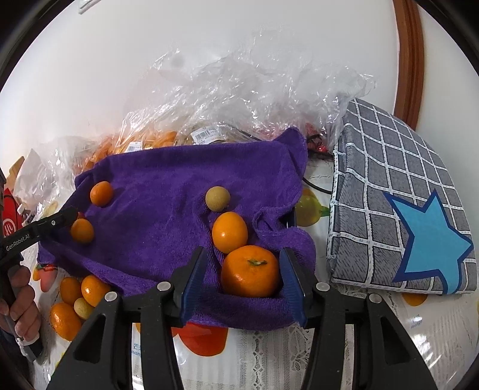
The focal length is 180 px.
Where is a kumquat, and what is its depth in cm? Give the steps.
Location: (229, 232)
Edges: (212, 240), (245, 223)
Apparent size = sqrt((245 - 212)^2 + (240 - 223)^2) = 37 px
Actual size ≈ 3.2 cm
Distance = focal length * actual size / apparent size = 180 * 3.2 / 37 = 15.6 cm
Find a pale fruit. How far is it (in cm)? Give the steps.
Location: (217, 198)
Edges: (212, 211), (221, 187)
Apparent size = sqrt((221 - 212)^2 + (211 - 187)^2) = 26 px
Actual size ≈ 2.7 cm
Distance = focal length * actual size / apparent size = 180 * 2.7 / 26 = 18.7 cm
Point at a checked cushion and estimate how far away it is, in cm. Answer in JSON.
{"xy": [398, 195], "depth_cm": 16.7}
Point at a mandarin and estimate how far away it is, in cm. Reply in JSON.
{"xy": [250, 271], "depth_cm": 11.2}
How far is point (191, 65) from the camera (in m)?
0.296
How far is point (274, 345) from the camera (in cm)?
10.3
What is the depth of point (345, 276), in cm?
12.0
